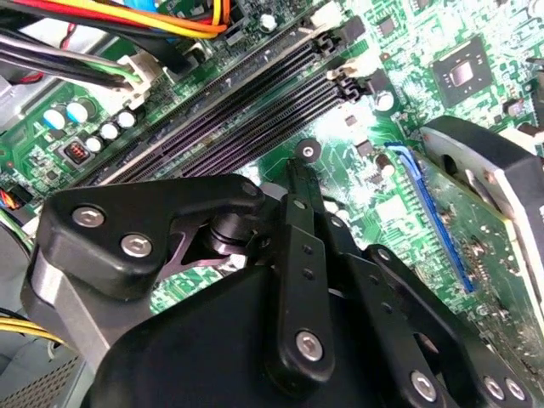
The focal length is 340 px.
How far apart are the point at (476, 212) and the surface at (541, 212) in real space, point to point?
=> 18 millimetres.
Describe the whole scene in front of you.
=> I'm looking down at a green circuit board with long dark slots, small silver-topped cylinders and a square chip. Bundles of coloured wires run along the upper left, and a blue connector and another board are on the right. My black gripper, with its visible screws, covers much of the lower part of the view.
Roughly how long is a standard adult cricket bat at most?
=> About 96 centimetres
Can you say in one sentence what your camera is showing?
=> My black gripper is reaching over a green circuit board inside what looks like an opened computer.
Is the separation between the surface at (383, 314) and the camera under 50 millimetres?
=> No.
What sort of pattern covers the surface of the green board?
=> It has a dense pattern of pale lines, patches and dots on green.
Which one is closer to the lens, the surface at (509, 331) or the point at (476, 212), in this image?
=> The point at (476, 212).
